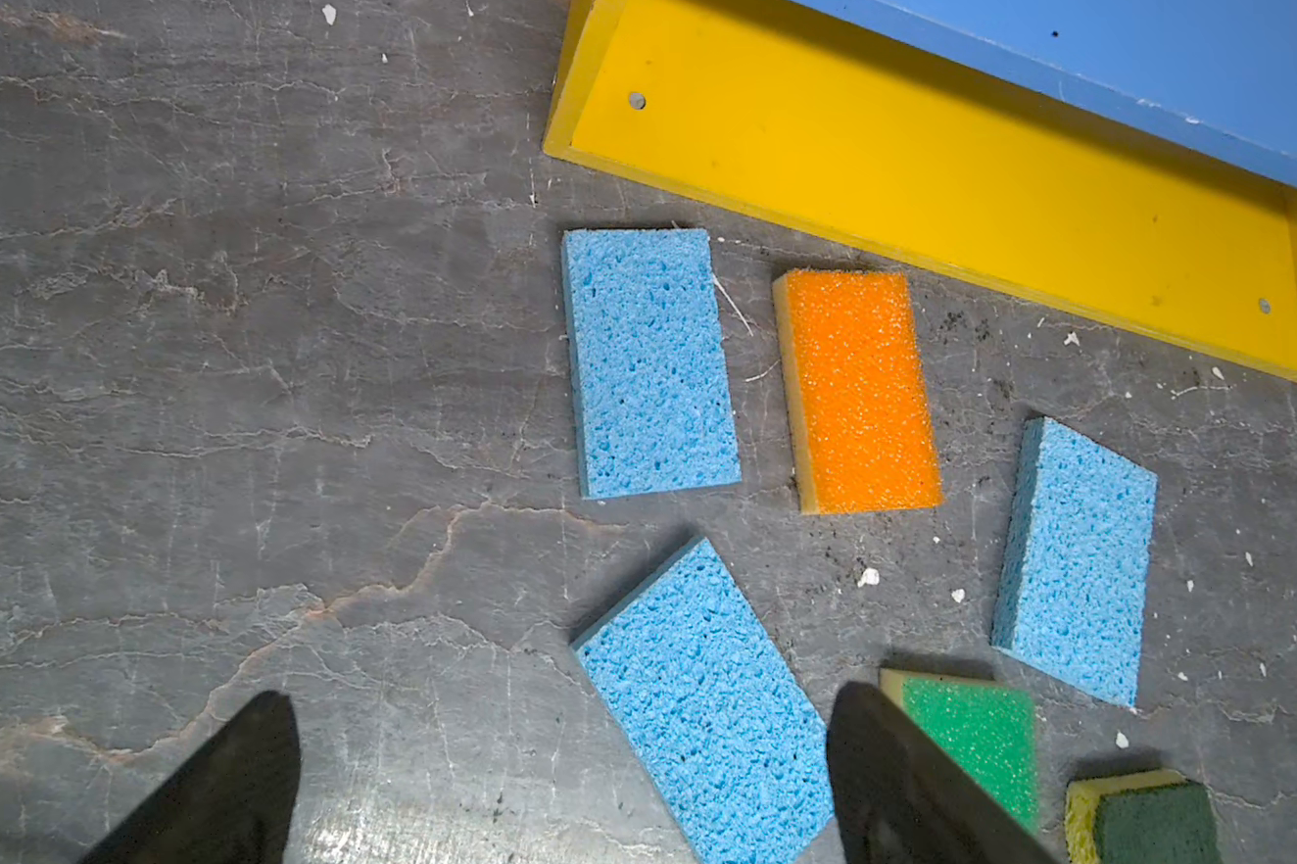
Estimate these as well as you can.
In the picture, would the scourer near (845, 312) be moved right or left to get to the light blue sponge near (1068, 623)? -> right
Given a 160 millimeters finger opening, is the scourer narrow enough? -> yes
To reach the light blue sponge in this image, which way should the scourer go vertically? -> down
